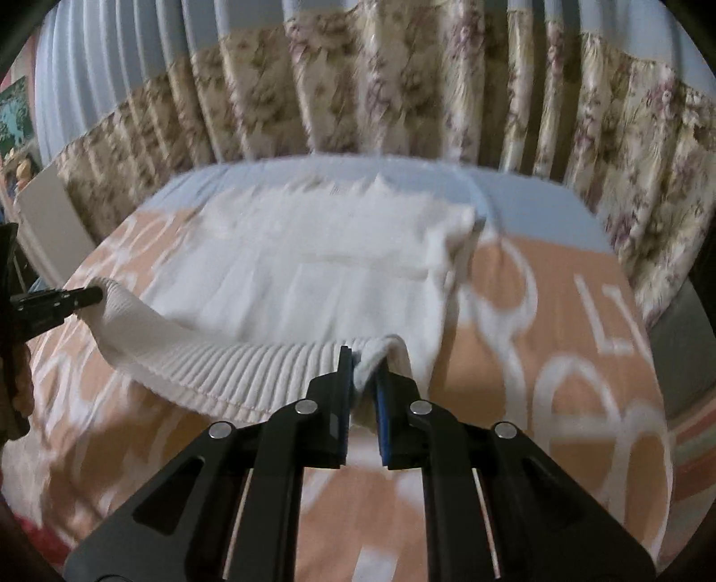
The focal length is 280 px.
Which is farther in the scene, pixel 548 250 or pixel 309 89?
pixel 309 89

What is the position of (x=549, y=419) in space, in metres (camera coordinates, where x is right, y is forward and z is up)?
(0.145, 0.155, -0.102)

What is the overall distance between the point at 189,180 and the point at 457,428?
2.527 ft

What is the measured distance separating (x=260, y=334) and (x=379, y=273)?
0.129m

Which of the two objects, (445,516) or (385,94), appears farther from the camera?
(385,94)

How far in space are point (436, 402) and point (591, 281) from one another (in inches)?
9.94

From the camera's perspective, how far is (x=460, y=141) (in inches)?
22.53

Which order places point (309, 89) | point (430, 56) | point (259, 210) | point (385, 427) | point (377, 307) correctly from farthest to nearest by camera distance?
1. point (309, 89)
2. point (430, 56)
3. point (259, 210)
4. point (377, 307)
5. point (385, 427)

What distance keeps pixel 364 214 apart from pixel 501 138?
0.511m

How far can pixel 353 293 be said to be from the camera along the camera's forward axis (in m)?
0.263

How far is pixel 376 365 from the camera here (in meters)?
0.102

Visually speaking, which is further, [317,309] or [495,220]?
[495,220]

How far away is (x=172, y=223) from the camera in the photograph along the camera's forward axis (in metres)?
0.438

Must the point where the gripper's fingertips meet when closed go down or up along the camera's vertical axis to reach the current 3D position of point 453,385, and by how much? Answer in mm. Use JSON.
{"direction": "down", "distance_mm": 38}

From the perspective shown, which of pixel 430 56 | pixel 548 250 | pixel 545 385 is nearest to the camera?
pixel 545 385

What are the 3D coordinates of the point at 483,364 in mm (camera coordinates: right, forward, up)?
(99, 199, -62)

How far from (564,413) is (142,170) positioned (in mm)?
1620

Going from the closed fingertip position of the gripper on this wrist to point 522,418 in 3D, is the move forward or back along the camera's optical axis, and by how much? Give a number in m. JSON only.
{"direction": "forward", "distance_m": 0.032}

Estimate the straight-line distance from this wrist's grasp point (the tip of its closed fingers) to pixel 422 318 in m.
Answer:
0.113

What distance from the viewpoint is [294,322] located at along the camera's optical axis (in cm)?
24.5

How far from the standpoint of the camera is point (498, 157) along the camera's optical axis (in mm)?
604

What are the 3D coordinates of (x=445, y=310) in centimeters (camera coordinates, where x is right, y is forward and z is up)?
(7.5, 23.3, -2.1)

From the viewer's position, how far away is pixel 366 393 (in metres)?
0.094

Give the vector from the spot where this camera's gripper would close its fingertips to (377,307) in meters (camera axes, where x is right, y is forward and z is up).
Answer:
(0.015, 0.118, 0.017)

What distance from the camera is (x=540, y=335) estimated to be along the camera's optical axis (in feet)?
0.687

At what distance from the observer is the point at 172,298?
279 millimetres
